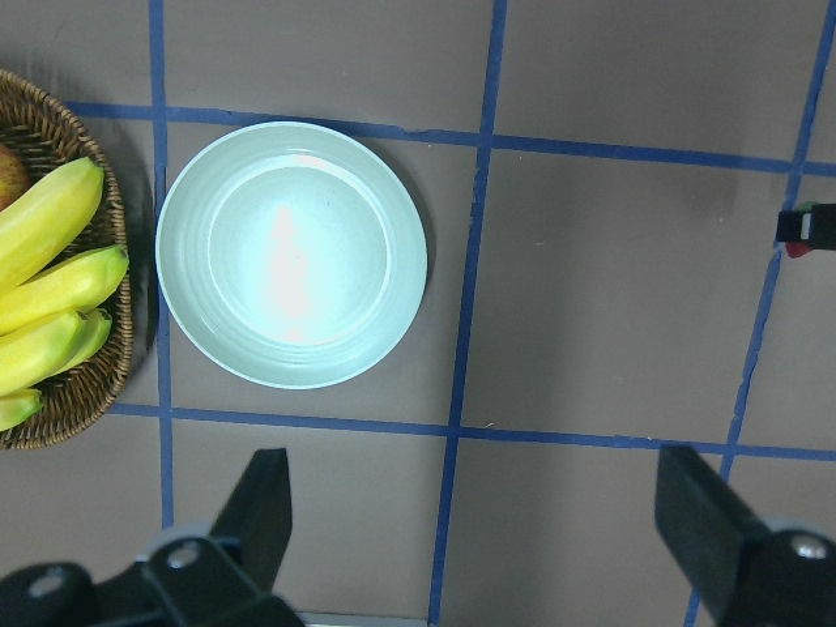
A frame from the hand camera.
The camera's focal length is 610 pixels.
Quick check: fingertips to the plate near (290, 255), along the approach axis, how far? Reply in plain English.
Counting only the direction the gripper points, the plate near (290, 255) is ahead of the jaw tips by 0.313 metres.
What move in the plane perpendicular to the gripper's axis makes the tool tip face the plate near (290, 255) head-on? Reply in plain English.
Getting the TCP in line with the plate near (290, 255) takes 0.123 metres left and 0.017 metres up.
